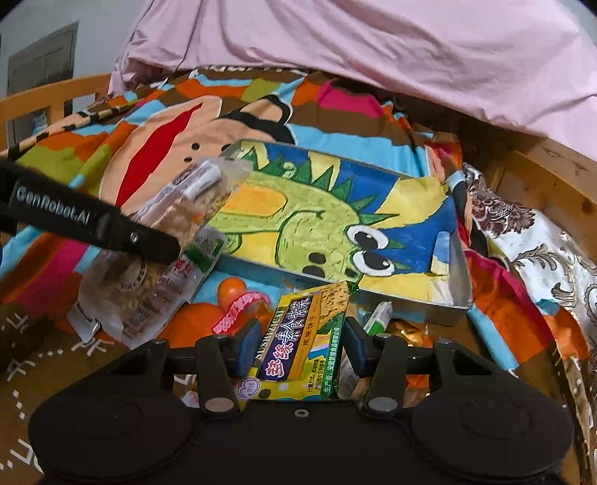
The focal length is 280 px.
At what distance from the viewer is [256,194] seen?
395 mm

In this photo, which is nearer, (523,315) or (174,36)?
(523,315)

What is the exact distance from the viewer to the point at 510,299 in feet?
0.812

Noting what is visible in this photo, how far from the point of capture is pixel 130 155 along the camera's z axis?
377 millimetres

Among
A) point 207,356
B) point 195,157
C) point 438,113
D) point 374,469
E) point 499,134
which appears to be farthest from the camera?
point 438,113

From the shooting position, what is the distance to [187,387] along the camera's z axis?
6.58 inches

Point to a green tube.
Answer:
(378,317)

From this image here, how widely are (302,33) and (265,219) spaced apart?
0.536m

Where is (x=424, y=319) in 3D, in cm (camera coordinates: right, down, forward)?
(12.6, 6.4, 26.2)

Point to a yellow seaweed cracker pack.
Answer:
(306, 321)

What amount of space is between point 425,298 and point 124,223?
0.294 m

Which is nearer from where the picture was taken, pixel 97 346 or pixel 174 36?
pixel 97 346

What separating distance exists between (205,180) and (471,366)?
0.604ft

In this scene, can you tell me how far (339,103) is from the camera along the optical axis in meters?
0.512

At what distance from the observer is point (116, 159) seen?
0.355 metres

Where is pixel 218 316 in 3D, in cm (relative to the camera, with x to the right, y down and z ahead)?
(-7.6, 5.4, 24.4)

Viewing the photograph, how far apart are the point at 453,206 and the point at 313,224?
8.30 inches

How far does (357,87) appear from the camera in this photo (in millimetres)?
551

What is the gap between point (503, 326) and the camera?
0.773ft

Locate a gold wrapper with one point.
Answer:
(406,330)
